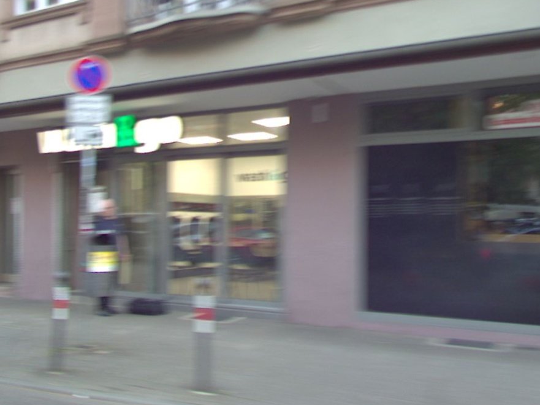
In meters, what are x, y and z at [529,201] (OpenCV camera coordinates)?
(5.50, -0.01, 13.18)

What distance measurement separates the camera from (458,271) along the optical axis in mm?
7256

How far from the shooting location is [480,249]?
7192 mm

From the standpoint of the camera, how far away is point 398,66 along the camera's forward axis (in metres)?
6.82

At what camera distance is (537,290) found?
22.6 ft

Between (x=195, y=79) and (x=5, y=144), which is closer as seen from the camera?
(x=195, y=79)

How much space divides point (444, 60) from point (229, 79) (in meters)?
2.56

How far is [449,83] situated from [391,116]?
2886 millimetres

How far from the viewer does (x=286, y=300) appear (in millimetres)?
9247

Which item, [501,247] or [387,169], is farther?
[387,169]

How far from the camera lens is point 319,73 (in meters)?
7.54

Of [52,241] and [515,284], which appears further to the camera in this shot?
[52,241]

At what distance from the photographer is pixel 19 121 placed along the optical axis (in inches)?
395

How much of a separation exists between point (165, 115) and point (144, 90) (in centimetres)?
128

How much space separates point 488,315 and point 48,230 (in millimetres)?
7229

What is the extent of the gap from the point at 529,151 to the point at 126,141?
8.67m

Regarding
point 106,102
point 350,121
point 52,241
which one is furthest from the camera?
point 52,241

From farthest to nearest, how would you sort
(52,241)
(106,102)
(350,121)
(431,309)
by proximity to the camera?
(52,241) → (350,121) → (431,309) → (106,102)

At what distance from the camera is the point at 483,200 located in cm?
717

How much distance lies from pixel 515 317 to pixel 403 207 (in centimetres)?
176

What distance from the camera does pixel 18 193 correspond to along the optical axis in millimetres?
11732

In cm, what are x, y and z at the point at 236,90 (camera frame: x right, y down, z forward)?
(-43, -139, 784)

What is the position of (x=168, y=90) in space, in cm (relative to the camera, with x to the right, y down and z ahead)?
(-134, -144, 805)
